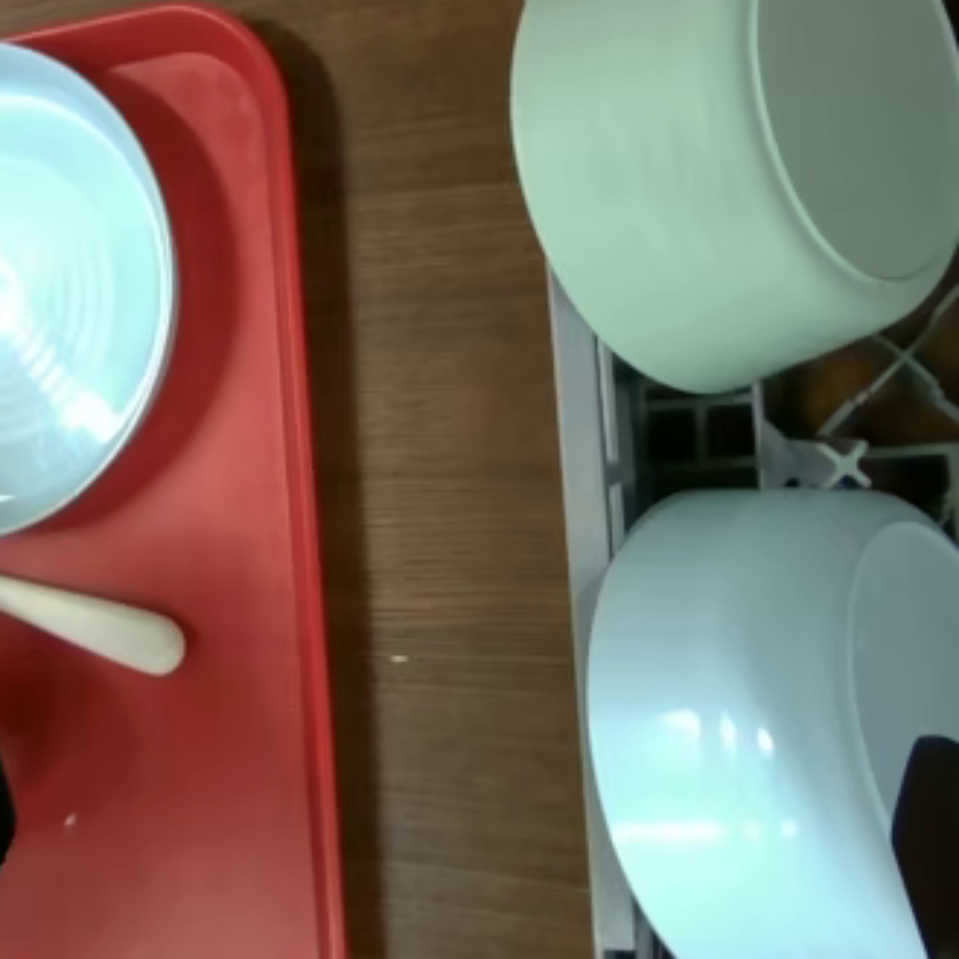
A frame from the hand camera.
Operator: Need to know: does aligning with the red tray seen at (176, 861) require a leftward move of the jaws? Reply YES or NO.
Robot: YES.
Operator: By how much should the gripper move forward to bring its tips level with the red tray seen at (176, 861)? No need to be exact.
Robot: 7 inches.
